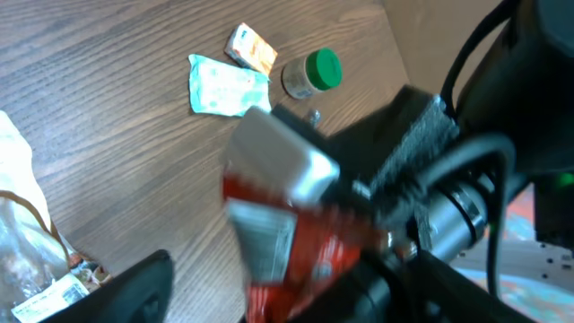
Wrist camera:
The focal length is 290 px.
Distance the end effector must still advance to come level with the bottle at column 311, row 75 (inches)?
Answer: 16.2 in
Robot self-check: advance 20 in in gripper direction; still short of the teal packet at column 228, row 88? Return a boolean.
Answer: false
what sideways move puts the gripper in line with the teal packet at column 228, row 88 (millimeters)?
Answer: left by 84 mm
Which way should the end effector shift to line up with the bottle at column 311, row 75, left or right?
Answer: right
